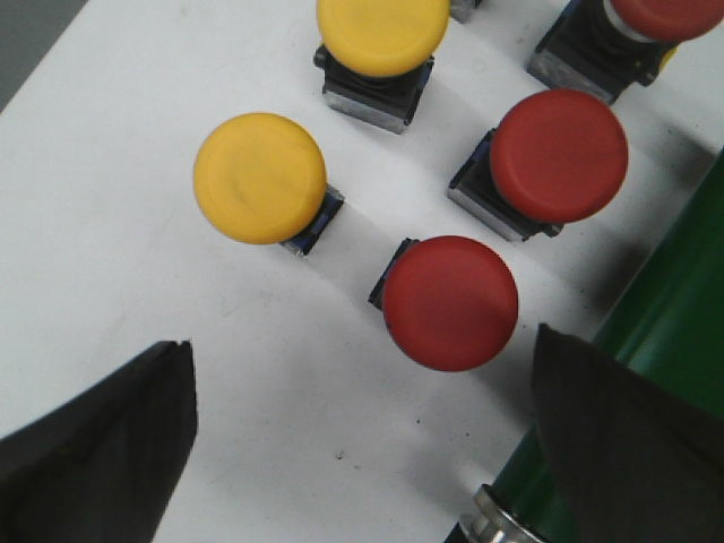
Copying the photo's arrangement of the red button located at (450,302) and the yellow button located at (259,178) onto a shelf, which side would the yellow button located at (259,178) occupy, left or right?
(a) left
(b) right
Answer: (a) left
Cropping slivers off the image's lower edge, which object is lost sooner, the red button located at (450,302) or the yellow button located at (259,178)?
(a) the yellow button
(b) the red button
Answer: (b) the red button
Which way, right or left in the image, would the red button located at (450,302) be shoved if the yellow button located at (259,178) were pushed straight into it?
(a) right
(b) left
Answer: (a) right
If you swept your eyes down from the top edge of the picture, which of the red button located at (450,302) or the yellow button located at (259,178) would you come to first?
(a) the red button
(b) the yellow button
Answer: (b) the yellow button
